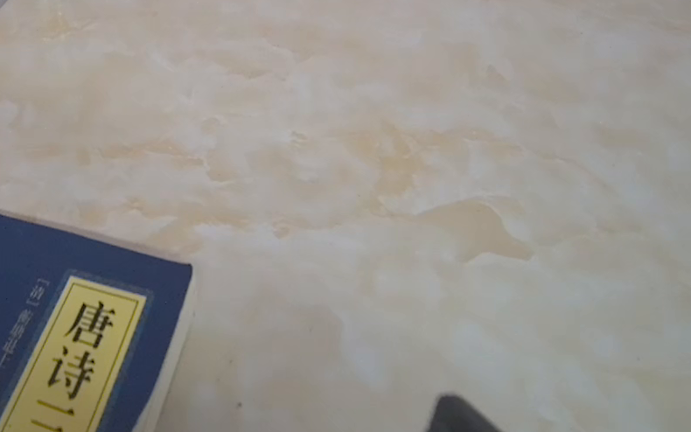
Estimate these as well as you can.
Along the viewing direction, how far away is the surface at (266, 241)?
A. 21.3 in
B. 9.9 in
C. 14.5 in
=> B
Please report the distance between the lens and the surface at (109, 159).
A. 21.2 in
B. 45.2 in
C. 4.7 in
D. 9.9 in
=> D
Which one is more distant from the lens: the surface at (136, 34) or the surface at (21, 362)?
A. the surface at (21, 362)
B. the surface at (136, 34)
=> B
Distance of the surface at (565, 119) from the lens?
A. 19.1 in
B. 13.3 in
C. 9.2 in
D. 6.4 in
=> B
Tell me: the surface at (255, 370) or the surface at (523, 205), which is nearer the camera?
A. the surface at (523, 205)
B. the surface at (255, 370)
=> B
